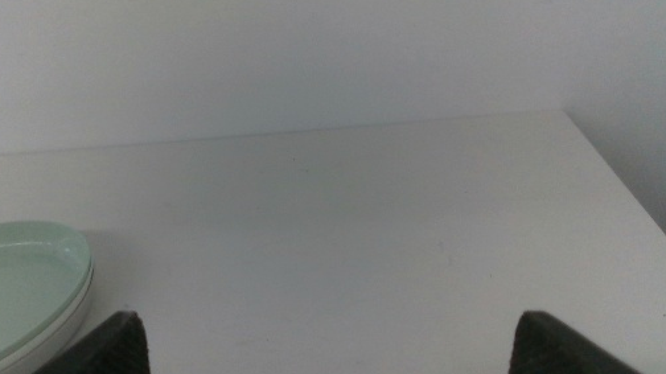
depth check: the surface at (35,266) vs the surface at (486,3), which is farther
surface at (486,3)
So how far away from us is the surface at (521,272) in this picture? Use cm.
41.4
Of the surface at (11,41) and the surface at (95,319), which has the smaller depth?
surface at (95,319)
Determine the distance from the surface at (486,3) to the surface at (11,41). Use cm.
48.1
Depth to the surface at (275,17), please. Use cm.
59.6
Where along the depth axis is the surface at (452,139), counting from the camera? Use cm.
61.1
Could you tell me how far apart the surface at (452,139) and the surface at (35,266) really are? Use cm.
40.0
